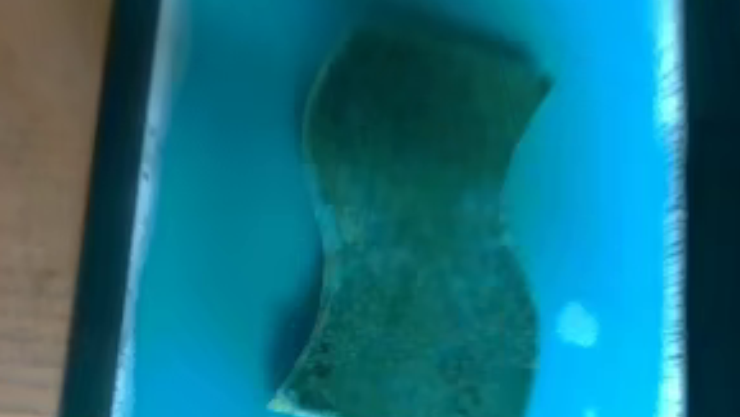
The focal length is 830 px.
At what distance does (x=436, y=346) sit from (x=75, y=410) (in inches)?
4.12

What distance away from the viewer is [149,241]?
0.831 ft

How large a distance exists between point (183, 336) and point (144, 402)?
0.02 meters

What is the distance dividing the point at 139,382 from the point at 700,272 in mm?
178

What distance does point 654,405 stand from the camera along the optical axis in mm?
263

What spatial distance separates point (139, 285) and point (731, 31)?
0.21 metres

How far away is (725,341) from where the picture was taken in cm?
25.9

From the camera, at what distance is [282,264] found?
0.843 ft

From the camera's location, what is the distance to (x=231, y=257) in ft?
0.84

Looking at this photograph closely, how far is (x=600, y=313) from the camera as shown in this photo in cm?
26.5

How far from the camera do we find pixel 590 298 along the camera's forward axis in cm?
26.5

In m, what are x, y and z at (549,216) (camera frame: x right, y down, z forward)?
(0.059, 0.002, 0.268)

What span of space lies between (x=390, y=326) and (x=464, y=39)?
101 mm

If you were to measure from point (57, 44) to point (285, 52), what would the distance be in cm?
7.0

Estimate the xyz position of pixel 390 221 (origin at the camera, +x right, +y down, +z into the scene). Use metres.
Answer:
(0.006, 0.004, 0.238)

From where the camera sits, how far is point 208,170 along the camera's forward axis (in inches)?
10.16

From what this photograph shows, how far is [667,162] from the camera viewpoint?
275 millimetres

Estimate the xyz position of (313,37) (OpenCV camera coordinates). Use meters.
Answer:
(-0.018, -0.055, 0.268)
